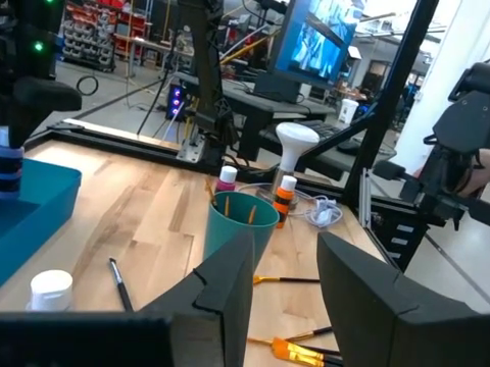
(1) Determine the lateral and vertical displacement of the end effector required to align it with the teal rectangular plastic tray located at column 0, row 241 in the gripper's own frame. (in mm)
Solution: It's 259 mm left and 103 mm down in the gripper's frame.
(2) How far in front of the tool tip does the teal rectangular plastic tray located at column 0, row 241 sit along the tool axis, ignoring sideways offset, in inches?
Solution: 7 in forward.
